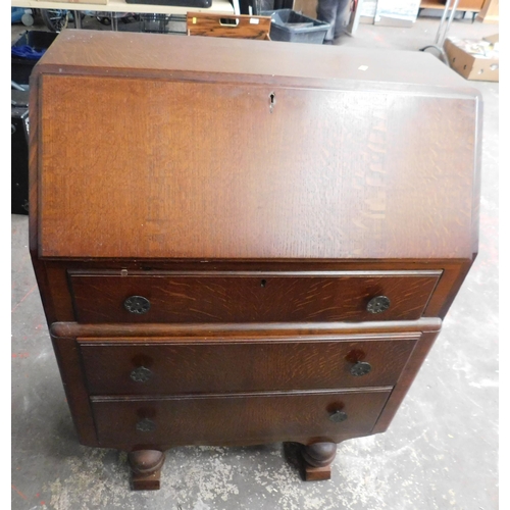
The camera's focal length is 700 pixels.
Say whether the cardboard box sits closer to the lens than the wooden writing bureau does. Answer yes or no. No.
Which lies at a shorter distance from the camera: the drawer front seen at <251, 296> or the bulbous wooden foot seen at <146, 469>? drawer front
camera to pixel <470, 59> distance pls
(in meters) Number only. 3.99
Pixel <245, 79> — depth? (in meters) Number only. 1.31
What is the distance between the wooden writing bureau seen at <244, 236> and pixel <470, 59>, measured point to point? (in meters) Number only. 3.17
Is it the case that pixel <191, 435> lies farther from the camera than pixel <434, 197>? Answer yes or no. Yes.
